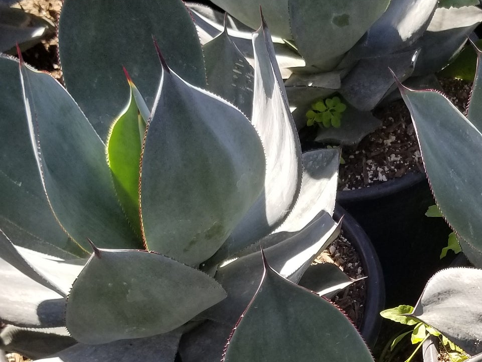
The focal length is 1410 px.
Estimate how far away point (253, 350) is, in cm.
76.7
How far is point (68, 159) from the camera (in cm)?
89.9
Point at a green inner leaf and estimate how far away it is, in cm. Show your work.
Location: (127, 158)
Edges: (129, 83), (139, 240)
Size in pixels = sqrt((139 - 129)^2 + (240 - 83)^2) = 157 px
Physical size: about 10.0 cm
Depth = focal length * physical size / size in pixels = 1410 * 10.0 / 157 = 89.8 cm
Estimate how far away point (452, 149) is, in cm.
87.1
